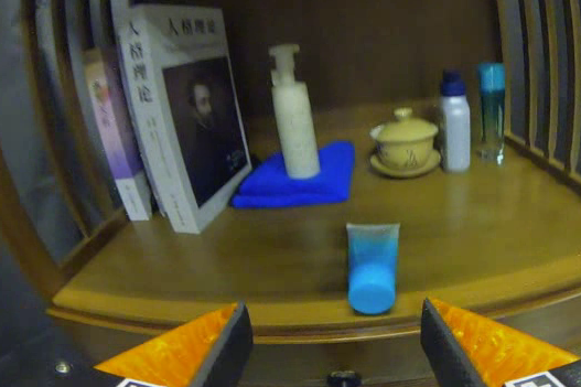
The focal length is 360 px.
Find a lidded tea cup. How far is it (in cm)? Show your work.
Pixel: (404, 143)
Edges: (373, 142), (436, 142)
Size in the image = 436 - 373 = 63 px
True size ≈ 7.2 cm
Depth = focal length * true size / size in the image = 360 * 7.2 / 63 = 41.1 cm
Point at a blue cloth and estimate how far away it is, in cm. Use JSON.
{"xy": [335, 175], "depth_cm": 40.4}
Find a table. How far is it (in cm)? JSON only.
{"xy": [496, 240], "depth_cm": 27.1}
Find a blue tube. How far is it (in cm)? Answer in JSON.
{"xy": [373, 267], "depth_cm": 22.4}
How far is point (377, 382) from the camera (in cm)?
21.4
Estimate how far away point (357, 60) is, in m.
0.482
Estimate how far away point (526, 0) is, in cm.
34.7
